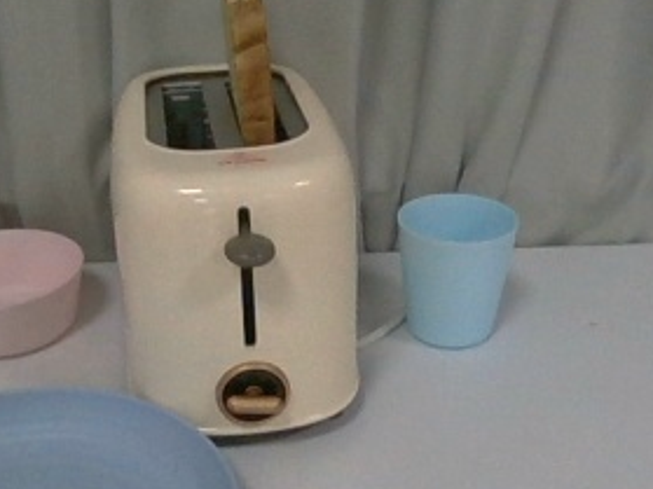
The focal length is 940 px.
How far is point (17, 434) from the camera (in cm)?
53.7
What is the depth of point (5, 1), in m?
0.60
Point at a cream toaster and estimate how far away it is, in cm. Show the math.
Position in the image: (235, 232)
Opposite edges: (117, 256), (357, 242)
Size in the image = √((357 − 117)² + (256 − 242)²) = 240 px
Actual size ≈ 12.8 cm
Distance from the camera = focal length × actual size / size in the image = 940 × 12.8 / 240 = 50.1 cm
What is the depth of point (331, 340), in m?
0.51
